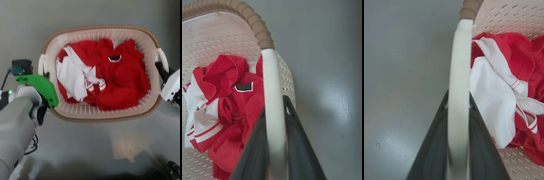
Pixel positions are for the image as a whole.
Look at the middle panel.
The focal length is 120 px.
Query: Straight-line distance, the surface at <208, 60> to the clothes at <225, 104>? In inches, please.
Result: Best guess: 3.4 in.
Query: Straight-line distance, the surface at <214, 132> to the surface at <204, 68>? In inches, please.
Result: Best guess: 4.6 in.
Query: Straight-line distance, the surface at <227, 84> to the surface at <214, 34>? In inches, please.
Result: Best guess: 3.3 in.
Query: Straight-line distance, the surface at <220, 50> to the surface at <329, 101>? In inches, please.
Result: Best guess: 7.8 in.
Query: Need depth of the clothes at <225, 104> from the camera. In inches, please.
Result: Roughly 8.2 in.
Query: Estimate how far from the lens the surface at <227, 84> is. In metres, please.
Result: Depth: 0.214 m.
